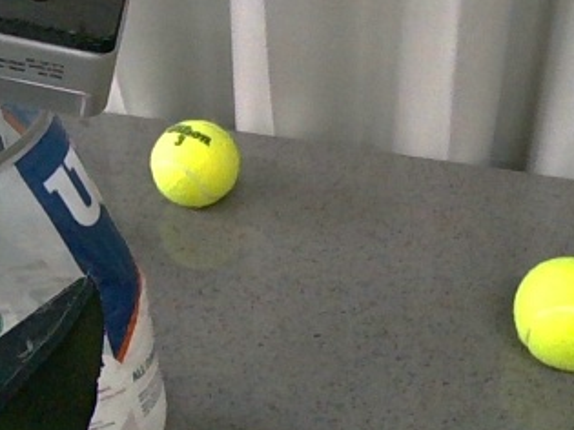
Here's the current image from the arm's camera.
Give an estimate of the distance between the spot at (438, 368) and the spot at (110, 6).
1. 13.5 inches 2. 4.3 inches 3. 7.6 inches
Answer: 1.
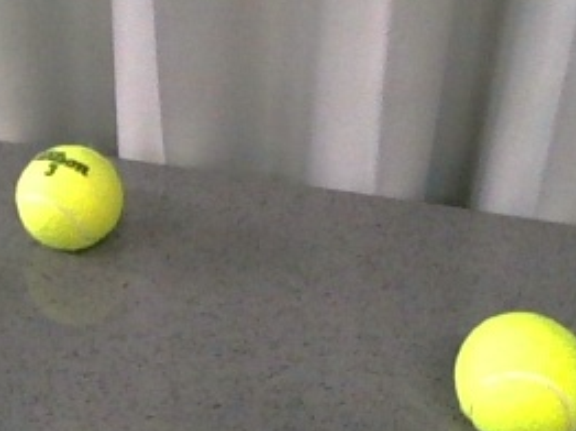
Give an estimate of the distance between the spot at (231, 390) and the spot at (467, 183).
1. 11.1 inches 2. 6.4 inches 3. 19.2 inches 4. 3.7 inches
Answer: 1.
